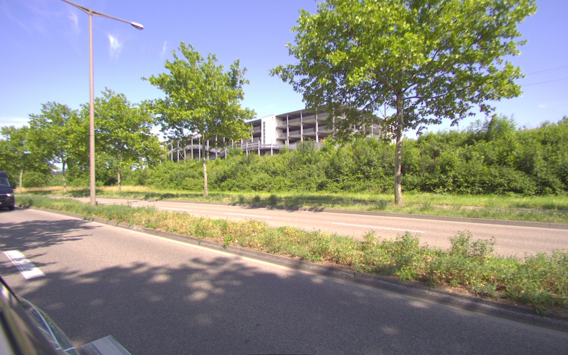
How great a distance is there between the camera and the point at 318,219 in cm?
1154

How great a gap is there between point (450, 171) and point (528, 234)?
51.7 feet

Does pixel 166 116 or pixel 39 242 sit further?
pixel 166 116

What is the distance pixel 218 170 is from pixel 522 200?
4185cm

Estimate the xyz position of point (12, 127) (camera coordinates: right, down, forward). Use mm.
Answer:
(-46982, -8397, 51938)

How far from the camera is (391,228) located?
9.07 m

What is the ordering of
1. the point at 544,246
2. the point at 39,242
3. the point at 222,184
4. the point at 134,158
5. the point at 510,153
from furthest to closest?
the point at 222,184 → the point at 134,158 → the point at 510,153 → the point at 39,242 → the point at 544,246

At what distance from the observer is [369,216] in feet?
40.2

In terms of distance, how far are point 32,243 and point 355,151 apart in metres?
31.2

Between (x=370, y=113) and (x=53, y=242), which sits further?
(x=370, y=113)

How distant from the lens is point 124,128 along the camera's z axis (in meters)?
31.7

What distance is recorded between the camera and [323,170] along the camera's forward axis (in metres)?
32.8

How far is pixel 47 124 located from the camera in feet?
138

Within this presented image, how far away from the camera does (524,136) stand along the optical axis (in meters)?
22.1

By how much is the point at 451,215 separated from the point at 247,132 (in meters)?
19.5

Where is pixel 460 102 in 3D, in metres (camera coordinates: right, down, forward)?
(8.52, -3.37, 13.86)

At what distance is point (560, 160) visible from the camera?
18.1 m

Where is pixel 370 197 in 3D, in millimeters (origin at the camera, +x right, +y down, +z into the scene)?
(6714, 1484, 21791)

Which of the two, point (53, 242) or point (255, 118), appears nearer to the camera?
point (53, 242)

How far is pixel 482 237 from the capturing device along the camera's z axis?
7426mm

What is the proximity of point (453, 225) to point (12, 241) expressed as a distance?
12901 mm

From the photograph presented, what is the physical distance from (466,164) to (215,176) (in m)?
31.6

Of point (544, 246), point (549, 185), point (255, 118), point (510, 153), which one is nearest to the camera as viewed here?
point (544, 246)
